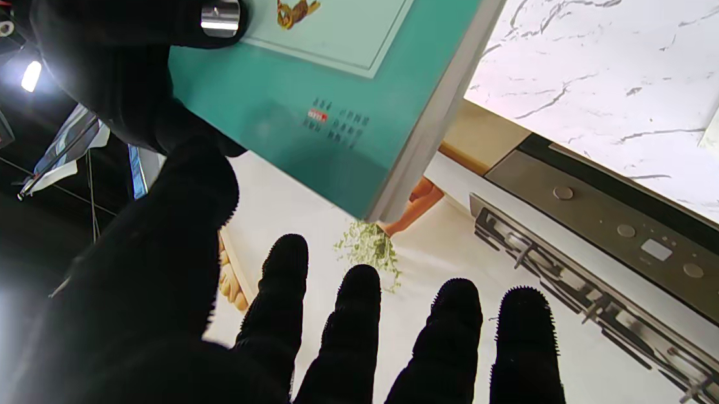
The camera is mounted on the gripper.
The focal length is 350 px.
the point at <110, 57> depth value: 134 mm
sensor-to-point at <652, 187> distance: 357 mm
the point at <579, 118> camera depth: 361 mm
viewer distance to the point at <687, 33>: 228 mm
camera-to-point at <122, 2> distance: 114 mm
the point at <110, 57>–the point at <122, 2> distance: 29 mm
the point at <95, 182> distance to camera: 4379 mm
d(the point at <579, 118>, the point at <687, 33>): 135 mm
